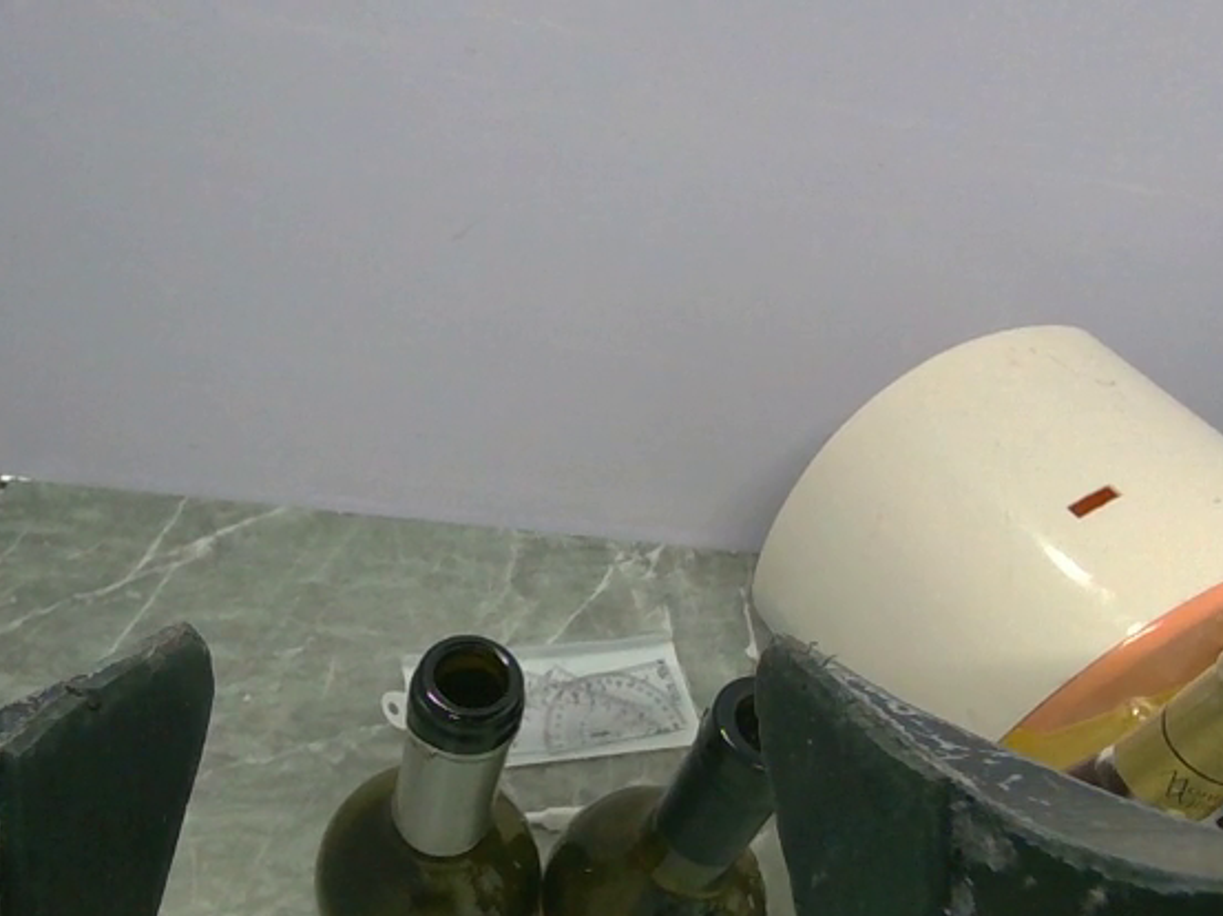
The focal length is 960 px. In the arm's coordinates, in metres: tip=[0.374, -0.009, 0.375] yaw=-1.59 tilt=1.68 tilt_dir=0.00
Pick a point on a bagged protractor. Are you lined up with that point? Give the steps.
Bagged protractor: at (580, 698)
Going straight down, the gripper lands: below the image
Offset right in the image ≈ 0.100 m
Offset up in the image ≈ 0.256 m
Image right, in the arm's axes = (cos(yaw), sin(yaw)) = (cos(-1.59), sin(-1.59)) = (-0.019, -1.000)
Image up, in the arm's axes = (-sin(yaw), cos(yaw)) = (1.000, -0.019)
Move = offset right × image right + offset up × image up = 0.100 × (-0.019, -1.000) + 0.256 × (1.000, -0.019) = (0.254, -0.105) m
New position = tip + move = (0.374, -0.009) + (0.254, -0.105) = (0.628, -0.114) m
Distance to move = √(0.254² + (-0.105)²) = 0.275 m
Lined up (within 0.02 m)? 0.275 ≥ 0.02, so no
